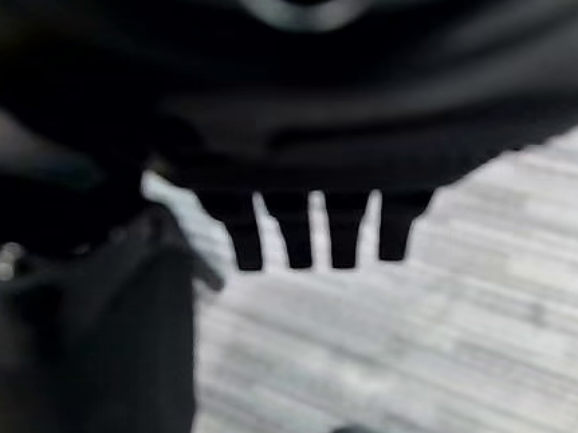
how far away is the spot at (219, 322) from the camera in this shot 0.622 m
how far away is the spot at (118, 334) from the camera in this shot 0.071 m
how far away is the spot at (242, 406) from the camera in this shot 0.553 m
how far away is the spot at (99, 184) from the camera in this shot 0.076 m
